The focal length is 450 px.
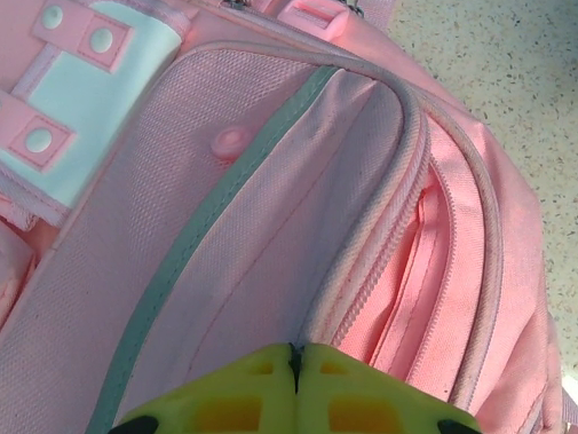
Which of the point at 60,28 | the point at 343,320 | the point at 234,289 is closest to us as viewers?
the point at 343,320

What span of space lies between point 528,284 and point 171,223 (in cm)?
14.9

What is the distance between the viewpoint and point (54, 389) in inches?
6.29

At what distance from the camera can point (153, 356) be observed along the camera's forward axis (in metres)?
0.140

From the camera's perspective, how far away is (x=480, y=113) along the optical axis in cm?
30.0

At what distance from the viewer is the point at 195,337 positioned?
5.32 inches

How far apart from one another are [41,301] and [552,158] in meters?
0.306

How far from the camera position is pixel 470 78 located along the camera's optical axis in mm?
305

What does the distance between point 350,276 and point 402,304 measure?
6.2 cm

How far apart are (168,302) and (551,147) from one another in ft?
0.895

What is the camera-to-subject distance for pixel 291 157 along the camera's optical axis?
5.77 inches

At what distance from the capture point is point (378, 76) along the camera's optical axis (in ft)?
0.491

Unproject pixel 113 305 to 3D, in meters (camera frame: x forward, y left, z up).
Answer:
(0.164, 0.064, -0.032)

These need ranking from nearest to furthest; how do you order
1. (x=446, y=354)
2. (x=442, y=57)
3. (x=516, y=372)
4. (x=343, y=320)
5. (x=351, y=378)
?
(x=351, y=378) < (x=343, y=320) < (x=446, y=354) < (x=516, y=372) < (x=442, y=57)

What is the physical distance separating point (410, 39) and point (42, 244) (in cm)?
26.5

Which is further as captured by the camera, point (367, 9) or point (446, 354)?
point (367, 9)

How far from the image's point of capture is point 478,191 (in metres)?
0.174

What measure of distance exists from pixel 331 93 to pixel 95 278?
0.112 m

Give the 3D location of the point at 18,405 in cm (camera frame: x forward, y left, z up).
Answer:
(15.9, 9.6, -6.7)

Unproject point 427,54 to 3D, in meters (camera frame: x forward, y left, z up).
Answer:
(0.309, -0.098, 0.115)

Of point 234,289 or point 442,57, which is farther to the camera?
point 442,57

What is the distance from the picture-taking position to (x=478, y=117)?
0.983ft

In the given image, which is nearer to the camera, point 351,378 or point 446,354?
point 351,378
